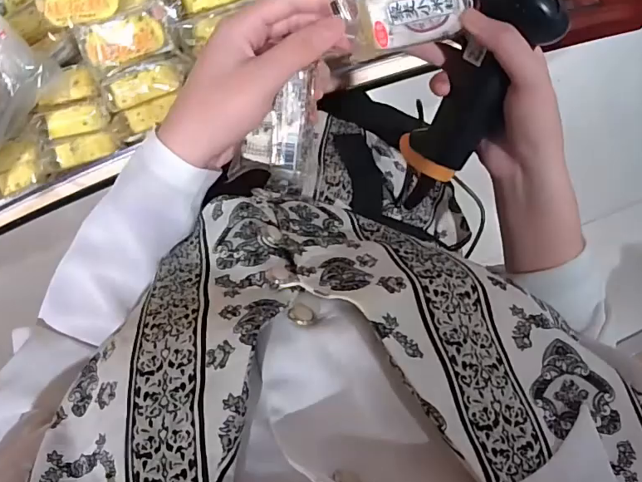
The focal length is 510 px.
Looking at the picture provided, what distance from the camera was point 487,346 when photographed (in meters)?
0.207

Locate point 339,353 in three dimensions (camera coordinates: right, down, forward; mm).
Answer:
(8, 46, 209)

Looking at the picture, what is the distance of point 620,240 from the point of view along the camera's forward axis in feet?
4.939

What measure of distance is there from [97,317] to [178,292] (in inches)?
3.17

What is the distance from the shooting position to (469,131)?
1.012ft

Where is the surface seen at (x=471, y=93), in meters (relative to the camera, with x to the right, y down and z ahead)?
(0.093, -0.090, 0.294)

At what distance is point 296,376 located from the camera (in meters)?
0.202

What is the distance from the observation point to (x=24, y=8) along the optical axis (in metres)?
0.330

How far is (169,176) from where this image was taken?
27.1 centimetres

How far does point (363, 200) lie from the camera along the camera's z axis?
1.217 feet

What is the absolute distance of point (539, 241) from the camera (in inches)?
12.34

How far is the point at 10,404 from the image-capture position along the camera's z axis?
0.255m

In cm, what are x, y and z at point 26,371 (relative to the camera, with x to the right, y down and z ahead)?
(-17.8, 7.9, 26.6)
